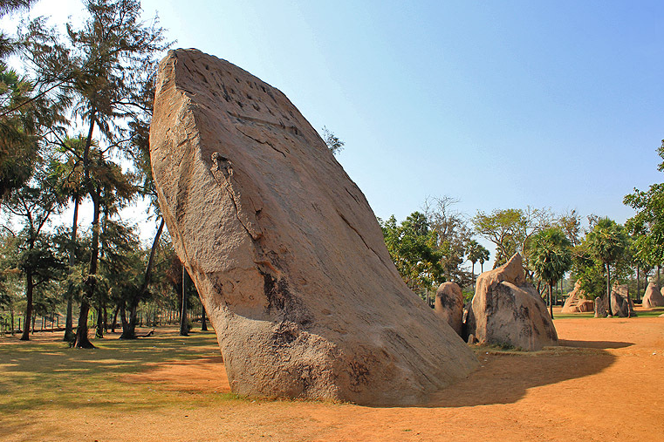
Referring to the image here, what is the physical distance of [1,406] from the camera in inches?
247

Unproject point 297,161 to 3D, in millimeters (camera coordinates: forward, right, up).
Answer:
(10219, -785, 1362)

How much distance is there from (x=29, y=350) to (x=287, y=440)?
16.6 metres

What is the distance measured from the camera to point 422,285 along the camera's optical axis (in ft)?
91.5

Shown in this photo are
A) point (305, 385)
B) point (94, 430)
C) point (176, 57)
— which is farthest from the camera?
point (176, 57)

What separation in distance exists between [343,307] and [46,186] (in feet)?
82.0

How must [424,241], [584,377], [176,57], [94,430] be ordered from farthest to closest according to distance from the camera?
[424,241]
[176,57]
[584,377]
[94,430]

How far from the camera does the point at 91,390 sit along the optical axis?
25.6ft

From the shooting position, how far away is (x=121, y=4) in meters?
18.4

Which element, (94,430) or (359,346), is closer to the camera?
(94,430)

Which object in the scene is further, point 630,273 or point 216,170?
point 630,273

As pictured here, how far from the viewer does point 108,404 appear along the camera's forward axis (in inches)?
258

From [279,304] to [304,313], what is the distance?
42 cm

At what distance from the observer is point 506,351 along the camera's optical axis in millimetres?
12209

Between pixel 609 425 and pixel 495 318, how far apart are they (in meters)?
8.87

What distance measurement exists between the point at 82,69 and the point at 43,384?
364 inches

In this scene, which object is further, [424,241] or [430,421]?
[424,241]

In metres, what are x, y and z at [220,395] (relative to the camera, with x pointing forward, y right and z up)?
(7.29, -1.84, -2.88)

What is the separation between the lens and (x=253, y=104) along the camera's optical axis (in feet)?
36.5

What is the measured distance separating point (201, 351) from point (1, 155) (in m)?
9.05

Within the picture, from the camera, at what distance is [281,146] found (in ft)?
33.5

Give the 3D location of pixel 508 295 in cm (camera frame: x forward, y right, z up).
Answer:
(1347, 530, -226)

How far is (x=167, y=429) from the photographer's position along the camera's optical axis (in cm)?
501
